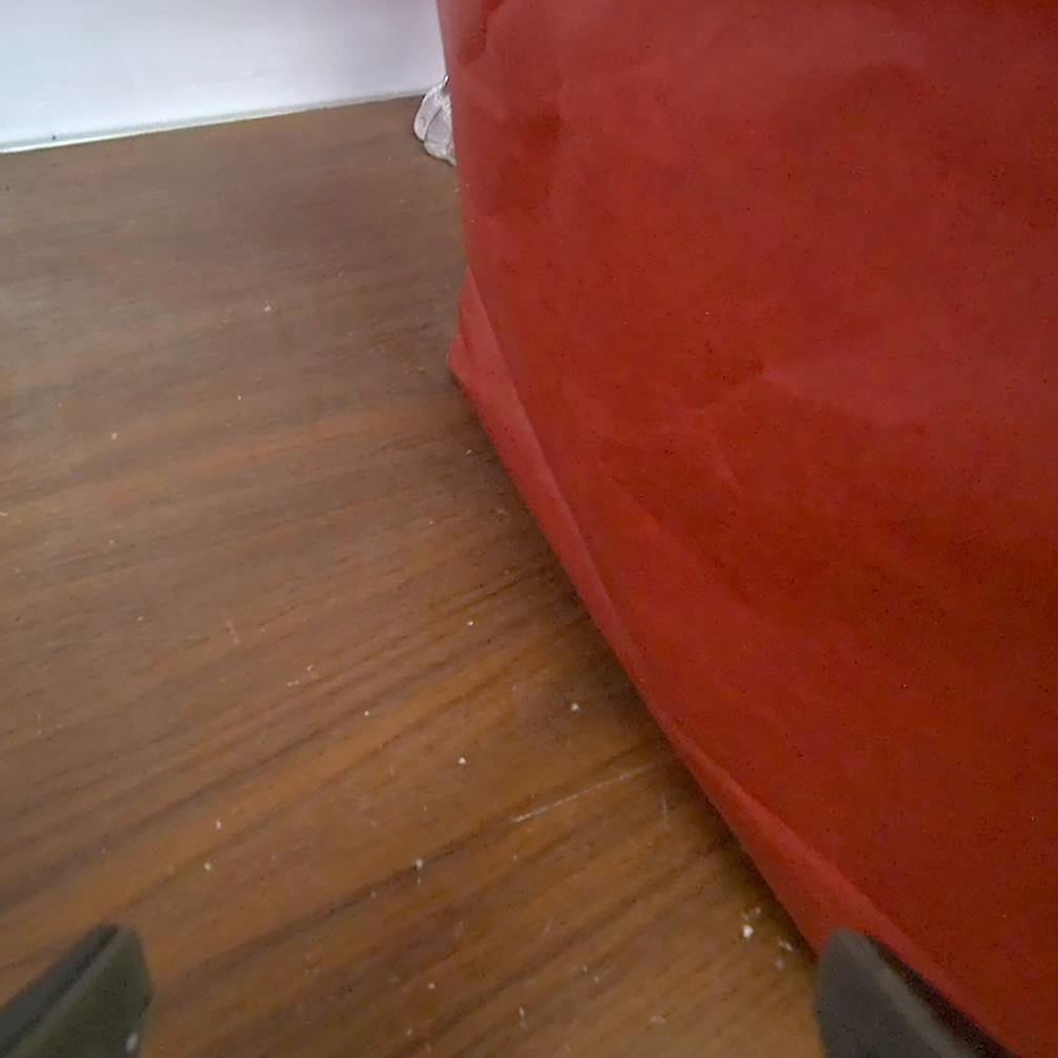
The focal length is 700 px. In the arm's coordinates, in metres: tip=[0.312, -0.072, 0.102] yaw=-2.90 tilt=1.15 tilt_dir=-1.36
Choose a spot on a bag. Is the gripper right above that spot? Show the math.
Bag: pixel (988, 464)
Spot straight below the gripper: (446, 1009)
Offset right in the image ≈ 0.065 m
Offset up in the image ≈ 0.043 m
Image right, in the arm's axes = (cos(yaw), sin(yaw)) = (cos(-2.90), sin(-2.90)) = (-0.971, -0.239)
Image up, in the arm's axes = (-sin(yaw), cos(yaw)) = (0.239, -0.971)
Move = offset right × image right + offset up × image up = 0.065 × (-0.971, -0.239) + 0.043 × (0.239, -0.971) = (-0.053, -0.057) m
New position = tip + move = (0.312, -0.072) + (-0.053, -0.057) = (0.259, -0.129) m
Distance to move = √((-0.053)² + (-0.057)²) = 0.078 m
Lined up (within 0.02 m)? 0.078 ≥ 0.02, so no
